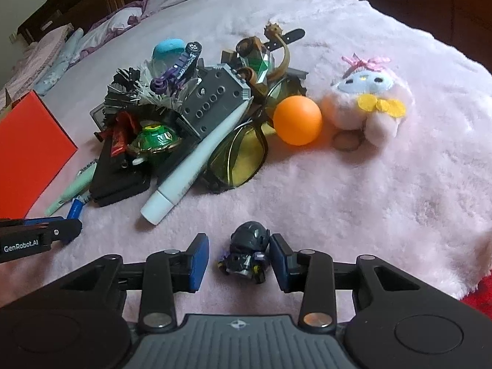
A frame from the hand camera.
**What does the orange ball at 297,120 measure across?**
~4.0 centimeters

**From the camera, how far is the plush toy at 371,100?**
~17.9 centimeters

